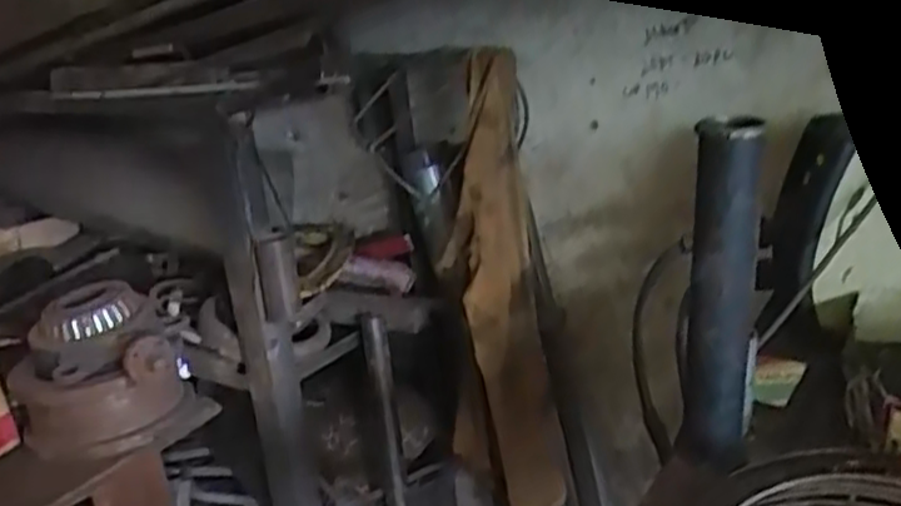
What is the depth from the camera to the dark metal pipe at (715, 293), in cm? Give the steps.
Edges: (736, 116), (713, 466)
True size parallel to the image plane ≈ 28.5 cm
Size in pixels = √((736 − 713)² + (466 − 116)²) = 351 px
Focal length ≈ 850 px
Distance = focal length × true size ÷ size in pixels = 850 × 28.5 ÷ 351 = 69.0 cm
